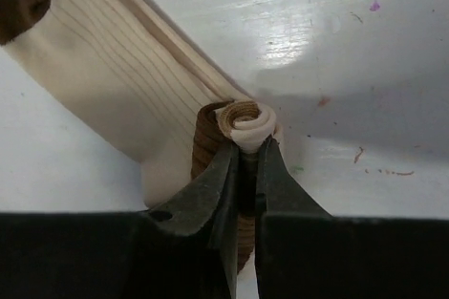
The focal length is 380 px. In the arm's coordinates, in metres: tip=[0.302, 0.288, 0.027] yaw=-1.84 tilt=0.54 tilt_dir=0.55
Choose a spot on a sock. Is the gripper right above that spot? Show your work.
Sock: at (87, 38)
Going straight down, the gripper lands at: (269, 126)
Offset right in the picture ≈ -0.086 m
Offset up in the picture ≈ 0.031 m
Picture right, in the arm's axes = (cos(yaw), sin(yaw)) = (cos(-1.84), sin(-1.84)) = (-0.266, -0.964)
Picture up, in the arm's axes = (-sin(yaw), cos(yaw)) = (0.964, -0.266)
Move = offset right × picture right + offset up × picture up = -0.086 × (-0.266, -0.964) + 0.031 × (0.964, -0.266) = (0.053, 0.075) m
New position = tip + move = (0.302, 0.288) + (0.053, 0.075) = (0.355, 0.363) m
Length of the move = √(0.053² + 0.075²) = 0.092 m
Lined up (within 0.02 m)? 0.092 ≥ 0.02, so no
